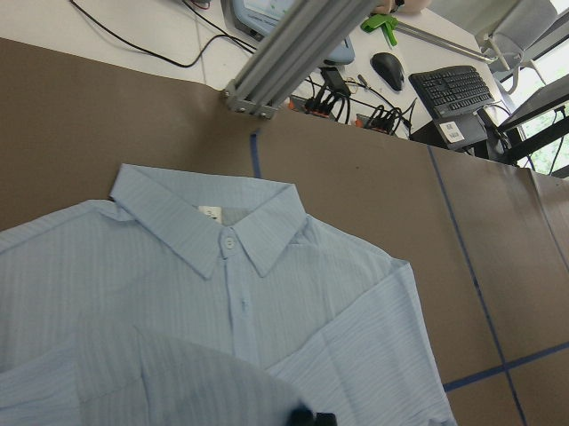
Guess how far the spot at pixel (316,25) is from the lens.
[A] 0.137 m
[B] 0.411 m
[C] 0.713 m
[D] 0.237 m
[B] 0.411 m

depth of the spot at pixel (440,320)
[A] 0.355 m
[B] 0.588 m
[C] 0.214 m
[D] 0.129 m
[B] 0.588 m

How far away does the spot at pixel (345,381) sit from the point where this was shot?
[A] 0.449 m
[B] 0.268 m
[A] 0.449 m

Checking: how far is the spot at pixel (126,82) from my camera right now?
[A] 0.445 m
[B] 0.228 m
[A] 0.445 m

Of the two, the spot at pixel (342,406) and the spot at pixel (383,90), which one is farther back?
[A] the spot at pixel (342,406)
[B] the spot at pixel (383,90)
[B] the spot at pixel (383,90)

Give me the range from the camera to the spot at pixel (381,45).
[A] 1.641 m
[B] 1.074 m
[B] 1.074 m

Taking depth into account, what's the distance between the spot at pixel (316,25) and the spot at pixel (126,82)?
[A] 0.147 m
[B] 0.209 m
[B] 0.209 m

